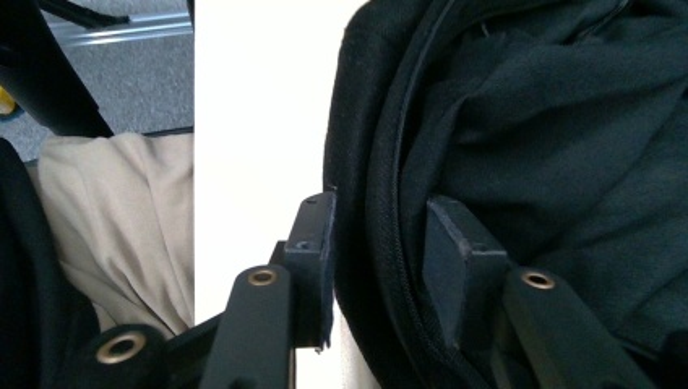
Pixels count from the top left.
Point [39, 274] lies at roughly 20.5 cm from the camera.
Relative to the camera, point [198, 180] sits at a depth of 15.7 cm.
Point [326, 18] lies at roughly 19.0 cm from the camera.
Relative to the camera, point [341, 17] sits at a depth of 18.9 cm.
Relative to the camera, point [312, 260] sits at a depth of 7.2 cm.
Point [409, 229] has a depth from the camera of 9.4 cm.
